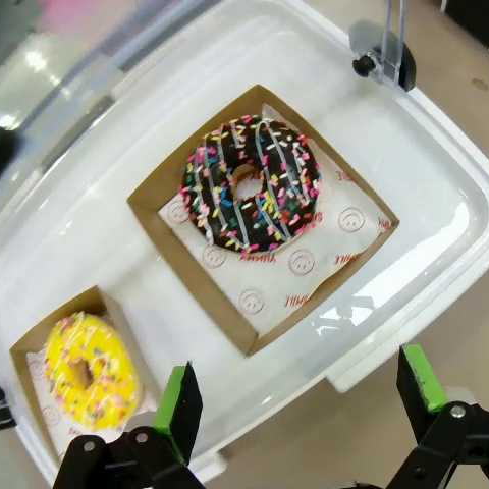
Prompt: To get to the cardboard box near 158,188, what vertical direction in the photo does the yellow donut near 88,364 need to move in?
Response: Up

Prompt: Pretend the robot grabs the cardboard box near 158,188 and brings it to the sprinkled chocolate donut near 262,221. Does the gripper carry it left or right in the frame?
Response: Right

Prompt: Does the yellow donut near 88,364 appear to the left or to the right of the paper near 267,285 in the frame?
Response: Left

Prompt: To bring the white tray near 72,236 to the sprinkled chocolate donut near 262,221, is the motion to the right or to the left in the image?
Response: Right

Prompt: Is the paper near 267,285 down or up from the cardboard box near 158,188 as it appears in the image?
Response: Down

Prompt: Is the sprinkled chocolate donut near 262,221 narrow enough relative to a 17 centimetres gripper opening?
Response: Yes

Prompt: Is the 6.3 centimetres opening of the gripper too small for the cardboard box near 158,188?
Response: Yes

